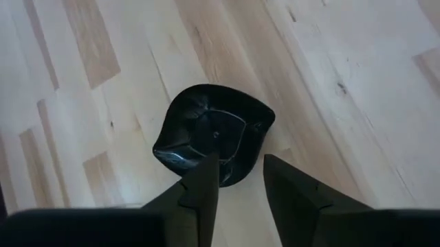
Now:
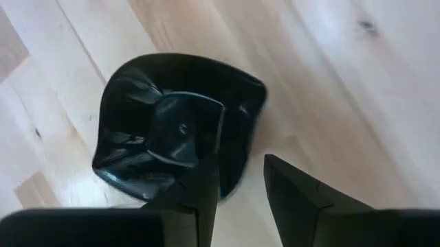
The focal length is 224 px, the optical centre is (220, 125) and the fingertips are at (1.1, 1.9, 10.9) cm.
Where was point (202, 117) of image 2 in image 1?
[230, 128]
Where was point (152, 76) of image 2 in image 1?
[204, 98]
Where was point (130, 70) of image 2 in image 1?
[192, 93]
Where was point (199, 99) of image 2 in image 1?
[230, 116]
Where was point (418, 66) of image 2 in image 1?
[371, 116]
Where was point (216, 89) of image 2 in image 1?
[242, 111]
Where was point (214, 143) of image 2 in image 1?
[236, 144]
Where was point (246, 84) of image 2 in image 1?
[262, 110]
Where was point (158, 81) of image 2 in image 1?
[208, 102]
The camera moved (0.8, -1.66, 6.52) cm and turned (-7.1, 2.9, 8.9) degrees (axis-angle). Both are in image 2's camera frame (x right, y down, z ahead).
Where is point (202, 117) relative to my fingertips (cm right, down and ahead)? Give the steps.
Same point in image 1: (230, 128)
Lens distortion: small, but the shift is too small to rely on once the turn is undone
Depth by eye: about 11.2 cm
Right of the camera = (x - centre x) * depth / focal length = (202 - 220) * 11.2 / 224 = -0.9 cm
Down from the camera = (y - centre y) * depth / focal length = (117 - 125) * 11.2 / 224 = -0.4 cm
From the fingertips = (right, down, depth) - fingertips = (-0.9, -0.4, 11.2) - (1.1, 1.9, 10.9) = (-2.0, -2.3, 0.3) cm
Between the fingers? no
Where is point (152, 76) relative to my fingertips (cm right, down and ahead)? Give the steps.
Same point in image 1: (204, 98)
Lens distortion: small
Corrected for the turn = (204, 98) rotated by (7.1, -2.9, -8.9) degrees = (186, 73)
Parallax in x = 186 - 152 = 34 px
Pixels from centre = 186 - 220 = -34 px
Depth = (focal length * move right - pixels from centre * move ahead) / parallax = (224 * 0.8 - (-34) * 6.52) / 34 = (179.2 - (-221.68)) / 34 = 400.88 / 34 = 11.8 cm
Right of the camera = (x - centre x) * depth / focal length = (152 - 220) * 11.8 / 224 = -3.6 cm
Down from the camera = (y - centre y) * depth / focal length = (76 - 125) * 11.8 / 224 = -2.6 cm
From the fingertips = (right, down, depth) - fingertips = (-3.6, -2.6, 11.8) - (1.1, 1.9, 10.9) = (-4.7, -4.5, 0.9) cm
Between the fingers? no
